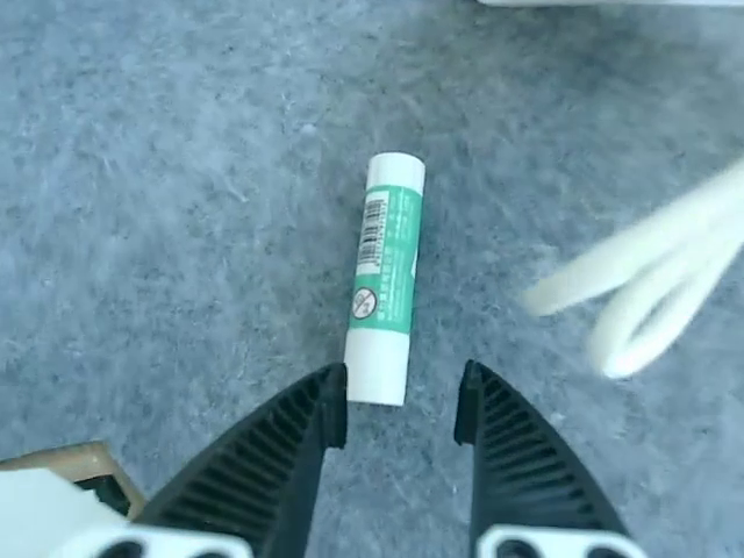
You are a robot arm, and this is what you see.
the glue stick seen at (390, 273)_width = 2 cm
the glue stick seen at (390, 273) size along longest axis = 8 cm
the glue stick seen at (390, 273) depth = 16 cm
